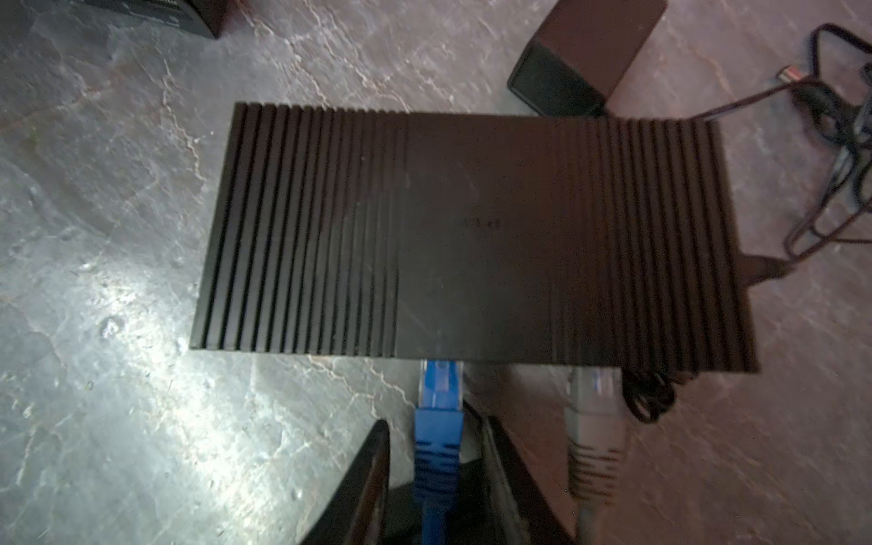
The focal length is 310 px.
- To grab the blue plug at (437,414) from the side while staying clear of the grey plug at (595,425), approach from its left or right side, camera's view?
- Left
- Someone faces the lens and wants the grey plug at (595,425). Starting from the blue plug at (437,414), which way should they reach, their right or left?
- Left
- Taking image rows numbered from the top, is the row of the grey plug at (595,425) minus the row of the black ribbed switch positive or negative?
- Positive
